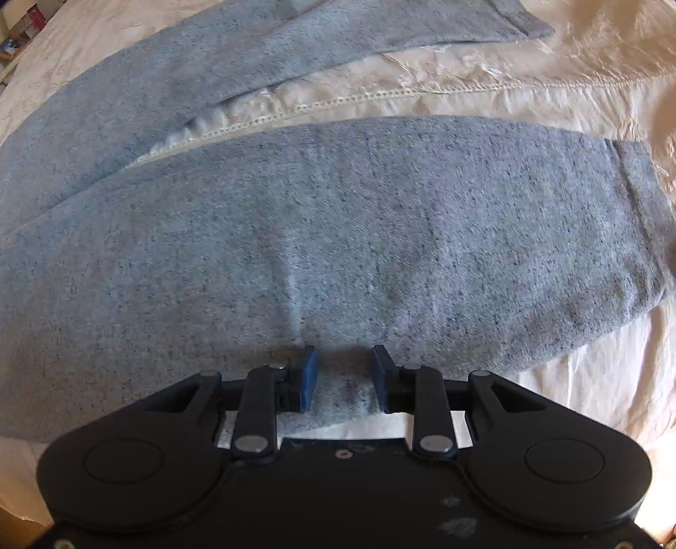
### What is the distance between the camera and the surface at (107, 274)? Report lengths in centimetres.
Around 16.8 centimetres

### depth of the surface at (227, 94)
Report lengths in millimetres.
Around 191 millimetres

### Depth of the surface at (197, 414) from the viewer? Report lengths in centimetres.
Around 6.4 centimetres

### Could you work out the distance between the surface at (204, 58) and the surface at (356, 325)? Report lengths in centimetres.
Around 26.3 centimetres

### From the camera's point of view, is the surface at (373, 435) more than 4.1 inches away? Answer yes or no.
Yes

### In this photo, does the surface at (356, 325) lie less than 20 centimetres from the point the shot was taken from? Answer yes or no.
Yes

